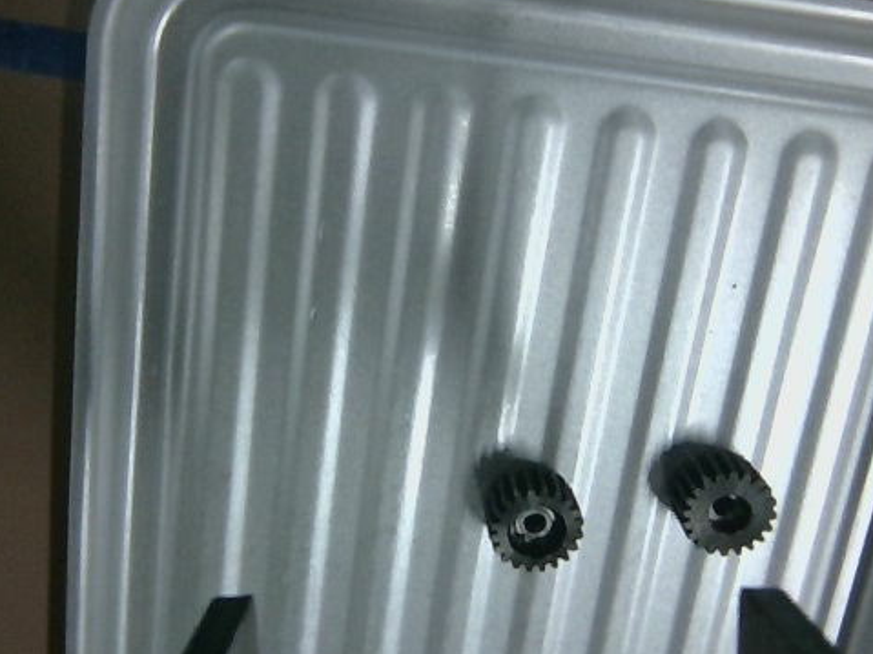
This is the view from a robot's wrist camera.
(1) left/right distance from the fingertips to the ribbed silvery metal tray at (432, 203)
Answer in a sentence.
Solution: The side-to-side move that centers the gripper on the ribbed silvery metal tray is 1.1cm to the left.
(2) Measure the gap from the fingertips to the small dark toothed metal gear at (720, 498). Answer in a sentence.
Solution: From the end effector fingertips to the small dark toothed metal gear at (720, 498) it is 6.8cm.
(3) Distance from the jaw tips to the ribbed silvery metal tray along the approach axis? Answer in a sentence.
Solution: Projected onto the approach axis, the distance from the fingertips to the ribbed silvery metal tray comes to 3.3cm.
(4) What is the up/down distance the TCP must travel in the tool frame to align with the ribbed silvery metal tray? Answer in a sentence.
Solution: In the wrist camera image, the vertical offset of the ribbed silvery metal tray from the gripper's pointing line is 7.8cm up.
